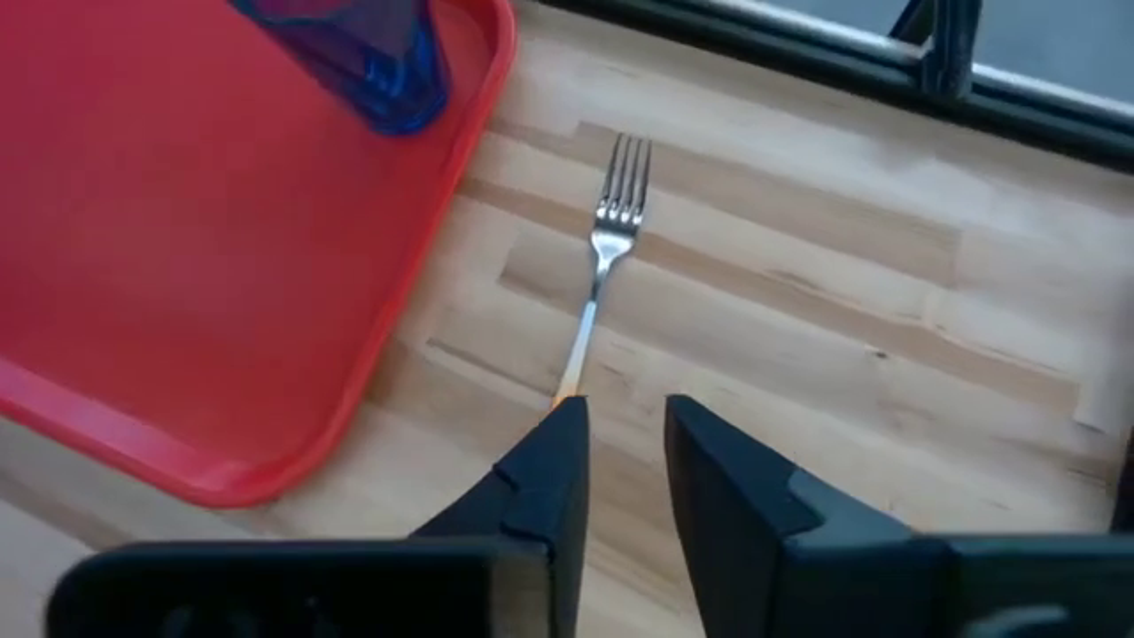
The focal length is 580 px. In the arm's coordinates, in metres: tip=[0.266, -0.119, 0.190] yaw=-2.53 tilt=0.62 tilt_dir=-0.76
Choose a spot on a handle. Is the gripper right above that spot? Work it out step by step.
Handle: pixel (571, 376)
Going straight down, the gripper lands at: (652, 449)
Offset right in the image ≈ -0.043 m
Offset up in the image ≈ 0.040 m
Image right, in the arm's axes = (cos(yaw), sin(yaw)) = (cos(-2.53), sin(-2.53)) = (-0.819, -0.574)
Image up, in the arm's axes = (-sin(yaw), cos(yaw)) = (0.574, -0.819)
Move = offset right × image right + offset up × image up = -0.043 × (-0.819, -0.574) + 0.040 × (0.574, -0.819) = (0.058, -0.008) m
Goal = tip + move = (0.266, -0.119) + (0.058, -0.008) = (0.324, -0.127) m
Length of the move = √(0.058² + (-0.008)²) = 0.059 m
Lined up (within 0.02 m)? 0.059 ≥ 0.02, so no
